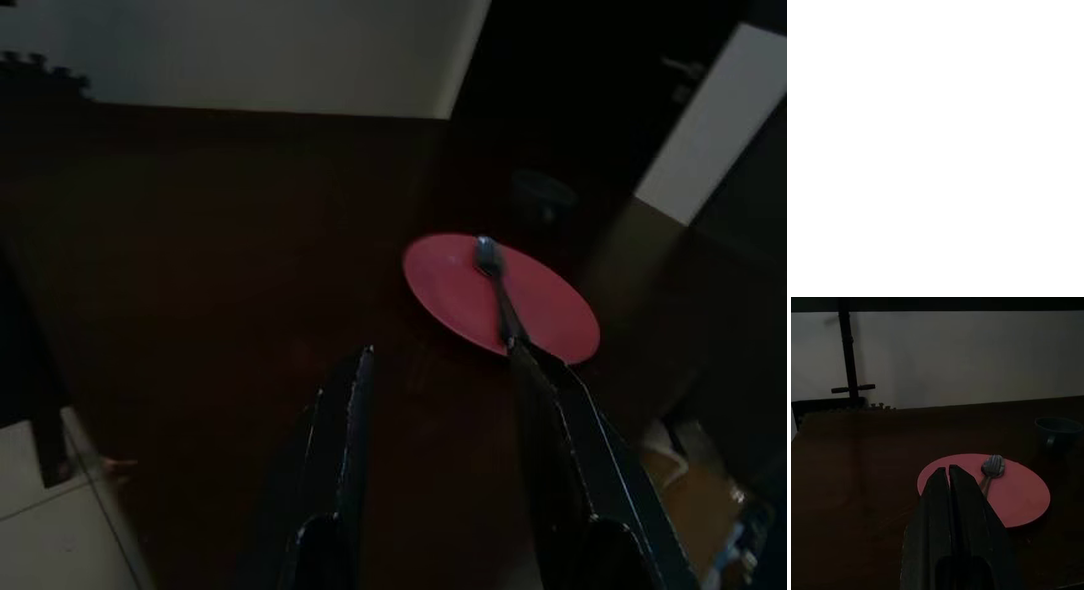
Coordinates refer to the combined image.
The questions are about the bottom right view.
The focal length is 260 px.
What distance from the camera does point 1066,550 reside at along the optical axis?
320 mm

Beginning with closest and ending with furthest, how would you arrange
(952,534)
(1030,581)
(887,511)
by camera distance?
1. (952,534)
2. (1030,581)
3. (887,511)

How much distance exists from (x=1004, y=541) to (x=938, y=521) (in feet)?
0.059

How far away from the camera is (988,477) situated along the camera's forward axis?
1.474ft

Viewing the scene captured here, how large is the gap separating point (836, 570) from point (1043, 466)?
0.390 meters

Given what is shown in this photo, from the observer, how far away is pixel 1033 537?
0.333 meters

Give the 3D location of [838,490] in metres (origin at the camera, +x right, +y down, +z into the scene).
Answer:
(-0.163, 0.076, 0.422)

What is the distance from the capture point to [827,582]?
0.272 m

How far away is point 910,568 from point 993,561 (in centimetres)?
2.1

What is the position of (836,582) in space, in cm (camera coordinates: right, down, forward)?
(-10.6, 14.6, 27.2)

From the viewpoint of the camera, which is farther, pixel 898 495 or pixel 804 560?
pixel 898 495

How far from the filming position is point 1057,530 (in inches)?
13.70

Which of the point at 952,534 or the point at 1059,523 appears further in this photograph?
the point at 1059,523

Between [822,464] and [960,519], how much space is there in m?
0.481

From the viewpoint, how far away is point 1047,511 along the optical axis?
14.90 inches

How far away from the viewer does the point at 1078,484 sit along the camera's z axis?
1.473ft

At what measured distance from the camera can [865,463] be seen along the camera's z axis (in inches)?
20.03

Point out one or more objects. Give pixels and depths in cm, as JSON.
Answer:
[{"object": "plate", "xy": [1016, 496], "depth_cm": 40.5}]
